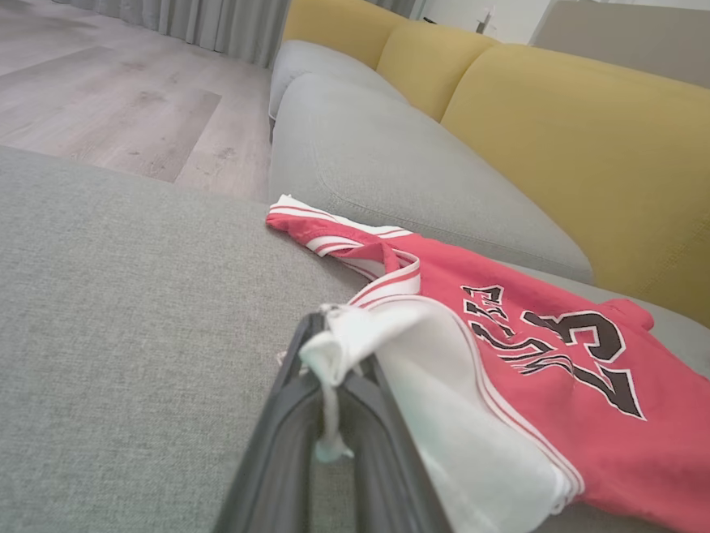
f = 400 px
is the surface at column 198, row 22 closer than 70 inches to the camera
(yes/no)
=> No.
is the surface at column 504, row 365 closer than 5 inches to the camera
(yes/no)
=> No.
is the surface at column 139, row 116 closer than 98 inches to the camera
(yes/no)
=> Yes.
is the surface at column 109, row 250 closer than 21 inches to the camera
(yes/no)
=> Yes.
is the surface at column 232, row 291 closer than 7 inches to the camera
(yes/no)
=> No.
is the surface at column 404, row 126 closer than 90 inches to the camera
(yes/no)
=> Yes.
